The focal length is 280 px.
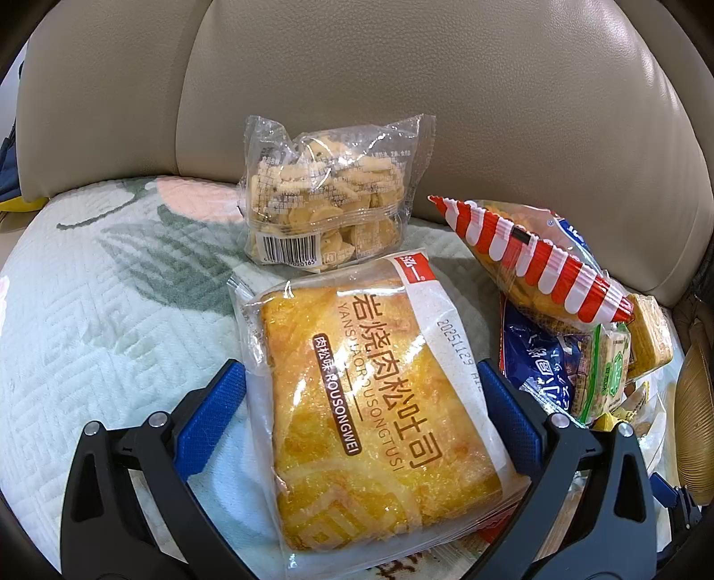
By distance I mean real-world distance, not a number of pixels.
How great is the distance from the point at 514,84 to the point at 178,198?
0.222 m

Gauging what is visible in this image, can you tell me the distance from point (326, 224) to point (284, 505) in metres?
0.108

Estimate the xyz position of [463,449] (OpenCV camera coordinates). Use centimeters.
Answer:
(3.3, 4.8, 7.1)

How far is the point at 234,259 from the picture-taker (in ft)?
0.441

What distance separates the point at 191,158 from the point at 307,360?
15.8 centimetres

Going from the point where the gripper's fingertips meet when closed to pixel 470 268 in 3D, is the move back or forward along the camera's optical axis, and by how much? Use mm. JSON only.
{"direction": "forward", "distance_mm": 54}

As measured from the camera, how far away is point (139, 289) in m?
0.107

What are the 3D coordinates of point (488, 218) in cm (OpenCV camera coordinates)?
(6.2, -3.4, 11.7)

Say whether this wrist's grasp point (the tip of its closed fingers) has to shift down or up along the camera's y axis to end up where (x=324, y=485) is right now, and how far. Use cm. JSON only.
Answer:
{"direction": "down", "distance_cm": 2.2}

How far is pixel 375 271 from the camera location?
4.33 inches

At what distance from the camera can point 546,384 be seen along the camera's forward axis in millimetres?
115

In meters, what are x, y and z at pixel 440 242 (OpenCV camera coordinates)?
(0.058, -0.034, 0.188)

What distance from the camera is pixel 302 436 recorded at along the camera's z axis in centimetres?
7.6

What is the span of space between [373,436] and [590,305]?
10.4cm

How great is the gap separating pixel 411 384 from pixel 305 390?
34 mm

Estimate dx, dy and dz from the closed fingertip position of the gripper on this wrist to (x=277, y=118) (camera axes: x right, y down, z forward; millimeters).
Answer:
(-46, -134, 1)

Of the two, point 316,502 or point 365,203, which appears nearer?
point 316,502

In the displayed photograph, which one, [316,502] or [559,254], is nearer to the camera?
[316,502]

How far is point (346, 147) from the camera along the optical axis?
0.109m

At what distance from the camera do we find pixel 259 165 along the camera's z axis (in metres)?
0.105

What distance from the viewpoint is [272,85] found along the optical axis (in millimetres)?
117

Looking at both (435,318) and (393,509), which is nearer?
(393,509)

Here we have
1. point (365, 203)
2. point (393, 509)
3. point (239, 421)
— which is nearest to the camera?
point (393, 509)

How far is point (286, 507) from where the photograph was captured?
0.063 metres

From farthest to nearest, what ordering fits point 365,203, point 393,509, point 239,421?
point 365,203, point 239,421, point 393,509

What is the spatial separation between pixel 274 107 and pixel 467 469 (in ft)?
0.615

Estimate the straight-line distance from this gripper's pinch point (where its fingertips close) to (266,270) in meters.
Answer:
0.065
